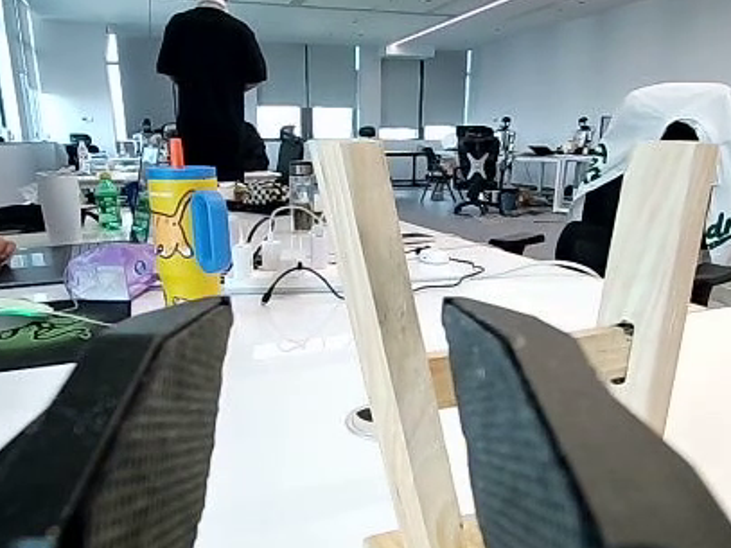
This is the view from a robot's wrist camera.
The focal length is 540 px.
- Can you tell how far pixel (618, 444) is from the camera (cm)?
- About 6.2 centimetres
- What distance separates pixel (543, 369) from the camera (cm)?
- About 7.1 centimetres
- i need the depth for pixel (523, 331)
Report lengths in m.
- About 0.078 metres
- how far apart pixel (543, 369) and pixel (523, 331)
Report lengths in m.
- About 0.008 metres
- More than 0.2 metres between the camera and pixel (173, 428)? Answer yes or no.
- No
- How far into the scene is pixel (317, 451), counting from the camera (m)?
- About 0.423 metres
